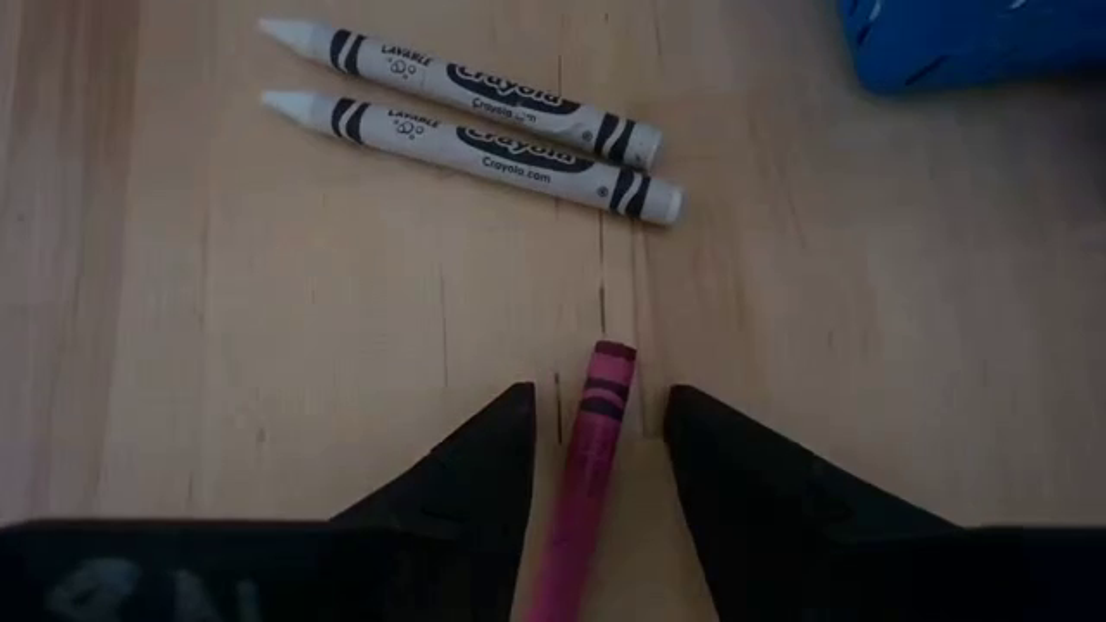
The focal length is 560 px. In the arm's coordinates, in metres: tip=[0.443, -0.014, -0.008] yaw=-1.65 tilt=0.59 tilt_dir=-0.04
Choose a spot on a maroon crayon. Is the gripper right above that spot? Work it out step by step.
Maroon crayon: pixel (588, 467)
Going straight down, the gripper lands at: (608, 413)
Offset right in the picture: about -0.004 m
Offset up in the picture: about -0.010 m
Picture right, in the arm's axes = (cos(yaw), sin(yaw)) = (cos(-1.65), sin(-1.65)) = (-0.079, -0.997)
Picture up, in the arm's axes = (-sin(yaw), cos(yaw)) = (0.997, -0.079)
Move = offset right * picture right + offset up * picture up = -0.004 * (-0.079, -0.997) + (-0.010) * (0.997, -0.079) = (-0.010, 0.005) m
Goal = tip + move = (0.443, -0.014) + (-0.010, 0.005) = (0.433, -0.009) m
Distance to move = sqrt((-0.010)^2 + 0.005^2) = 0.011 m
Lined up (within 0.02 m)? 0.011 < 0.02, so yes
